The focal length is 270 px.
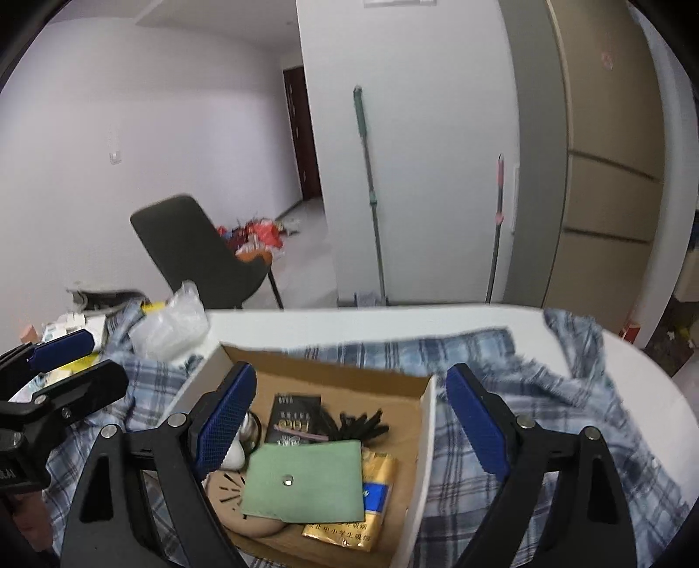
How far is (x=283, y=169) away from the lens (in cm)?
333.8

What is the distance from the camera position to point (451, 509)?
0.488ft

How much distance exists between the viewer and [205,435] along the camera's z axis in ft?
0.21

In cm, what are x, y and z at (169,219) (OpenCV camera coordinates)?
(-60.5, -24.5, 74.0)

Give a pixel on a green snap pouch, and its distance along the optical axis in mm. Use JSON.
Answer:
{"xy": [305, 480], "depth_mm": 164}

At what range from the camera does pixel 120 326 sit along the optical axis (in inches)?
13.49

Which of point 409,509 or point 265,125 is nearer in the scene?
point 409,509

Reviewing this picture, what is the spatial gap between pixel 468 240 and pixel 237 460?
1.28 m

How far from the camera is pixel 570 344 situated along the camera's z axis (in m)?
0.25

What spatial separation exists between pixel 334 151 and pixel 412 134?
14.12 inches

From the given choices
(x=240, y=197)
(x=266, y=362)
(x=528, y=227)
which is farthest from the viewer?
(x=240, y=197)

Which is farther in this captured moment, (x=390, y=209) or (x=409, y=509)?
(x=390, y=209)

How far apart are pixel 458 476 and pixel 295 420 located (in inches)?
6.01

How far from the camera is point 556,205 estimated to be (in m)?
0.65

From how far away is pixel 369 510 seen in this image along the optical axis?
0.473ft

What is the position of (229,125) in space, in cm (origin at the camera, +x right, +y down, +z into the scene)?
(-120.0, -168.3, 213.8)

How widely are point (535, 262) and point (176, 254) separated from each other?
1370 millimetres

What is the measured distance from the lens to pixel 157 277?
5.109ft
